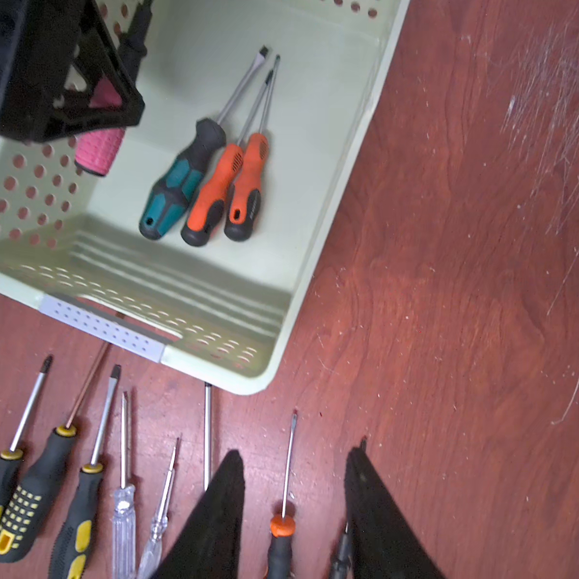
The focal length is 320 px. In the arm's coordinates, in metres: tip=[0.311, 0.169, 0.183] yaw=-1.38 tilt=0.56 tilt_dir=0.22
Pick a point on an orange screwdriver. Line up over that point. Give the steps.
Orange screwdriver: at (208, 208)
Going straight down, the gripper lands at: (306, 374)
Offset right in the image ~ -0.076 m
Offset up in the image ~ 0.122 m
Image right, in the arm's axes = (cos(yaw), sin(yaw)) = (cos(-1.38), sin(-1.38)) = (0.190, -0.982)
Image up, in the arm's axes = (-sin(yaw), cos(yaw)) = (0.982, 0.190)
Move = offset right * image right + offset up * image up = -0.076 * (0.190, -0.982) + 0.122 * (0.982, 0.190) = (0.105, 0.098) m
New position = tip + move = (0.311, 0.169) + (0.105, 0.098) = (0.416, 0.267) m
Distance to move = sqrt(0.105**2 + 0.098**2) = 0.144 m
Lined up before moving (within 0.02 m)? 0.144 >= 0.02, so no
